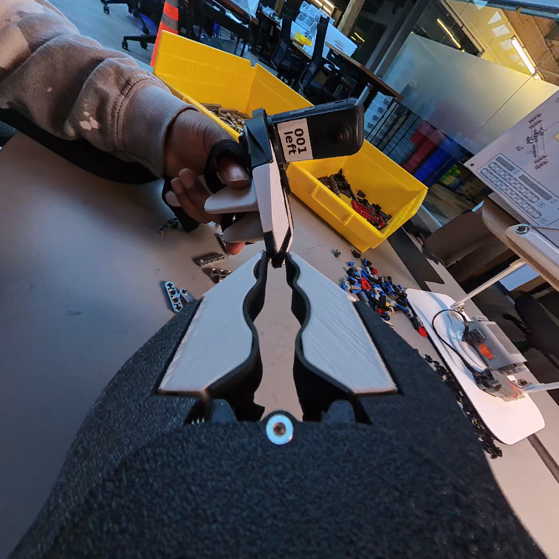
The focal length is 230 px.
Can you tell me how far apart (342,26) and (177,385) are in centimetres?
616.2

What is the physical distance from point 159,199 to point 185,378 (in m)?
0.262

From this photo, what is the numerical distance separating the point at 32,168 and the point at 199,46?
357 mm

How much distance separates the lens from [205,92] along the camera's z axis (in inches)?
18.45

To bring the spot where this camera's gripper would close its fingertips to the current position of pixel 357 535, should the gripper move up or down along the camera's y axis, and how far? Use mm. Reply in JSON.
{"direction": "down", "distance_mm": 56}

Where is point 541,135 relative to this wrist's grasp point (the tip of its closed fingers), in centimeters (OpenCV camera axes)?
(30.7, -15.5, 12.3)

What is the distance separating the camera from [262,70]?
544 millimetres

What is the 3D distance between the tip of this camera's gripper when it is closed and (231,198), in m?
0.058

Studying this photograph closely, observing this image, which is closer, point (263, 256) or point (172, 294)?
point (263, 256)

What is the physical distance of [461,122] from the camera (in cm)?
376.2

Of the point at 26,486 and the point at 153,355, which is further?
the point at 26,486

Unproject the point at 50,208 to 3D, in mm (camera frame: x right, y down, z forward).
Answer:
(-199, -62, 204)

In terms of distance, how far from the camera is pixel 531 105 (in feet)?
10.171

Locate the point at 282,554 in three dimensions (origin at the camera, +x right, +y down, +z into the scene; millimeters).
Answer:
(0, 43, 37)

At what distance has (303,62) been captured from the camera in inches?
142.79

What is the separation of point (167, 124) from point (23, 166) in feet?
0.466

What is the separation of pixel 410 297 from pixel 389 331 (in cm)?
35.9

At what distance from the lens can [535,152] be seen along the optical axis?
278 millimetres

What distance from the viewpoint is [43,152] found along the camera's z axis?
237mm

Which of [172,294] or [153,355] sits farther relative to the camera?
[172,294]

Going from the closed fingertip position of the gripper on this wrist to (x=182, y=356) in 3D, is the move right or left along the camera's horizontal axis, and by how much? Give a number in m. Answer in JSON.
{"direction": "left", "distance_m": 0.030}

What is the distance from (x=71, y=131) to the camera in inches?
8.88

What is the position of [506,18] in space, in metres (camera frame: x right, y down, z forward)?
(3.350, -3.852, 3.458)

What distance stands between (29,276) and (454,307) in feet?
1.763

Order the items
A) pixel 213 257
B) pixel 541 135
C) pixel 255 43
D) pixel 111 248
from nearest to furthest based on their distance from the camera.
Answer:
pixel 111 248 < pixel 213 257 < pixel 541 135 < pixel 255 43

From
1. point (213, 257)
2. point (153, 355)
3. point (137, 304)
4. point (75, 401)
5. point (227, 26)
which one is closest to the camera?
point (153, 355)

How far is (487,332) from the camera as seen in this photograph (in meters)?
0.349
